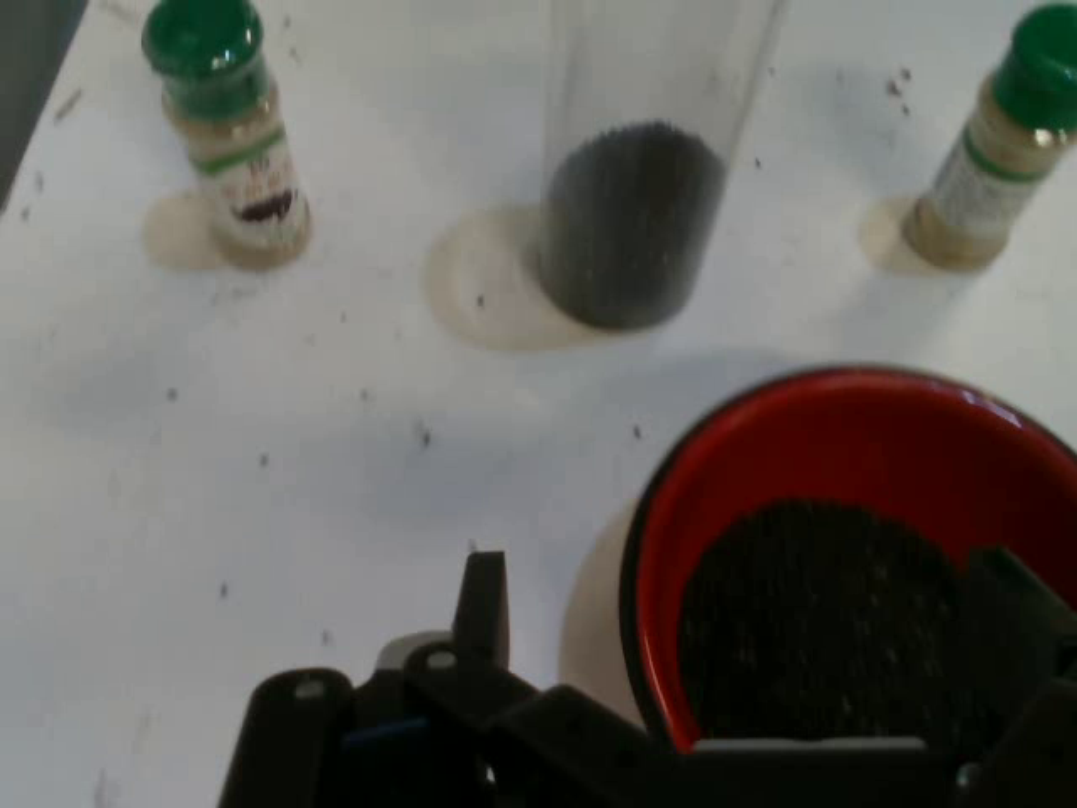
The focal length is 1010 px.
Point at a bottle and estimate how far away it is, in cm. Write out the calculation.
Location: (998, 150)
Edge pixels: (970, 115), (1058, 165)
Size in the image = sqrt((1058 - 970)**2 + (165 - 115)**2) = 101 px
True size ~ 3.4 cm
Depth = focal length * true size / size in the image = 1010 * 3.4 / 101 = 34.0 cm
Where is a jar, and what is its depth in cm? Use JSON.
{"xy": [636, 186], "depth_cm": 31.5}
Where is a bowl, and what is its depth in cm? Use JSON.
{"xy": [842, 413], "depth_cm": 32.3}
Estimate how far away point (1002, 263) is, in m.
0.405
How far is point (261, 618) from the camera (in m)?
0.339
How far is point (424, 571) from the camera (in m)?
0.347
